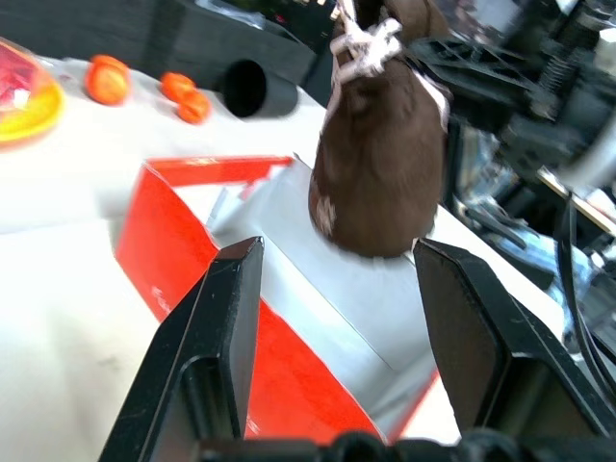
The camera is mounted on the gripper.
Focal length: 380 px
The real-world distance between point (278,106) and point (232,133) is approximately 11.4 centimeters.
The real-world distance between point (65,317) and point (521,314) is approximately 22.6 centimeters.
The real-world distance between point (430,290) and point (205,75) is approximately 57.9 centimeters.
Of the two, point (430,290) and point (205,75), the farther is point (205,75).
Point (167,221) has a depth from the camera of 21.5 centimeters.
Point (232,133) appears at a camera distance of 53.2 centimeters.
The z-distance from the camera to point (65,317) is 20.9 centimeters.
